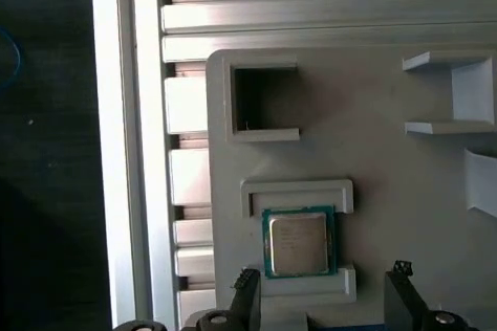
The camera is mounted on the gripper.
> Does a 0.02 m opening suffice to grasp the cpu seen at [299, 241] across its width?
no
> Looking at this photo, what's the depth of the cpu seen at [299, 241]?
214 mm
